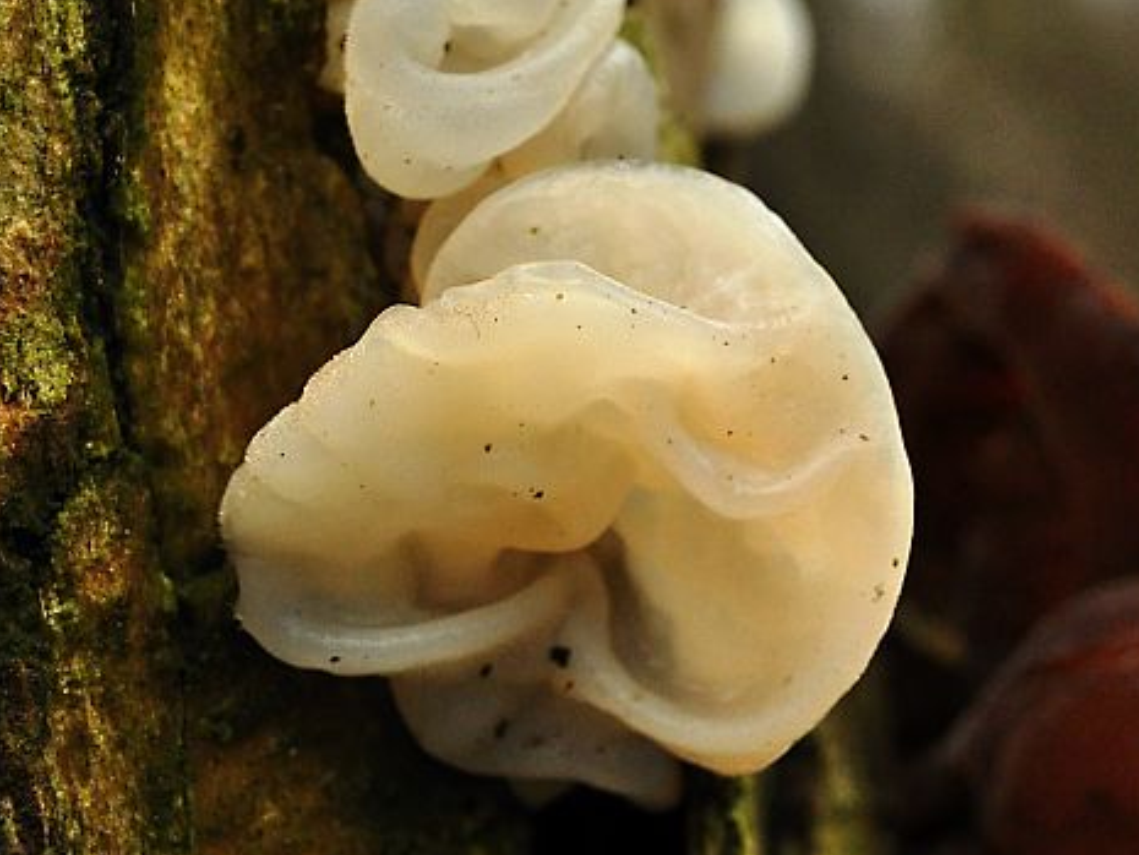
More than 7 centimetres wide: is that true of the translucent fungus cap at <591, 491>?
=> no
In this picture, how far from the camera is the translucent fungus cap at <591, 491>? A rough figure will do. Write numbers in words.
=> eighteen centimetres
